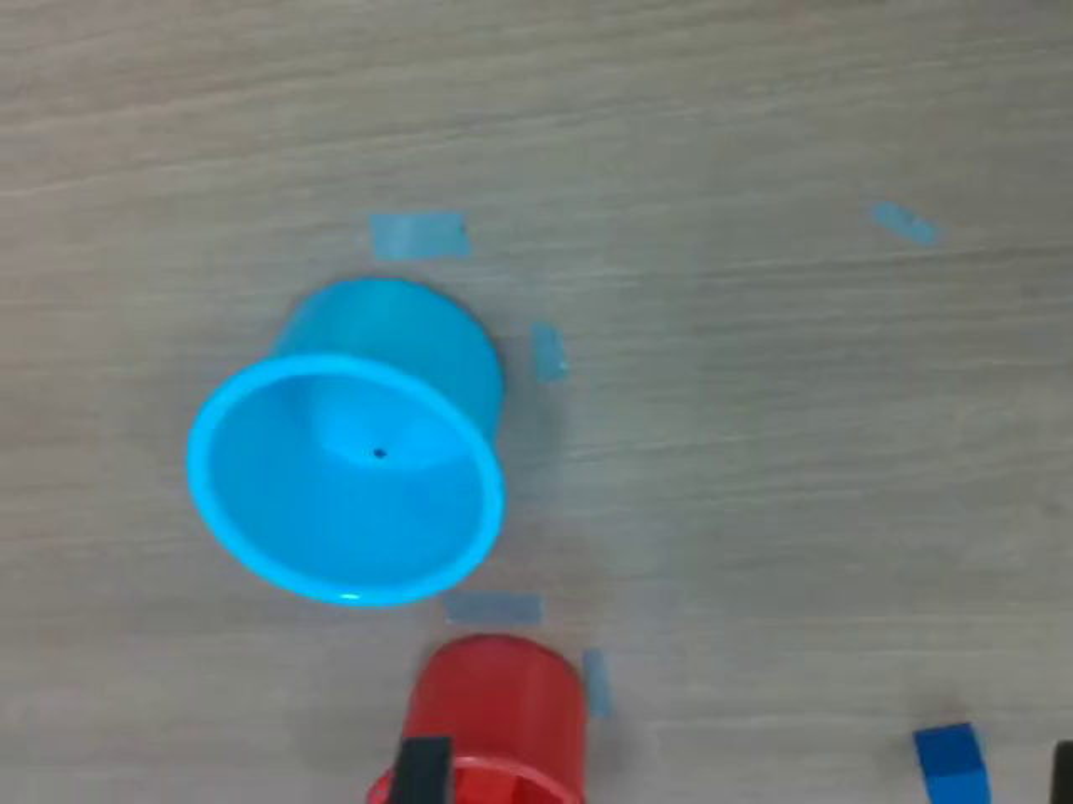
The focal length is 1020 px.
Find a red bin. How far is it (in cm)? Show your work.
Location: (497, 694)
Endpoints: (406, 719), (585, 719)
Size in the image = 585 − 406 = 179 px
True size ≈ 7.7 cm
Depth = focal length × true size / size in the image = 1020 × 7.7 / 179 = 43.9 cm
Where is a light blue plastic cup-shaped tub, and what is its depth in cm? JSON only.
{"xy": [344, 473], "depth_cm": 39.3}
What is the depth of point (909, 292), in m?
0.348
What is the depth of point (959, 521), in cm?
40.0
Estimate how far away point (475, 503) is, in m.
0.347
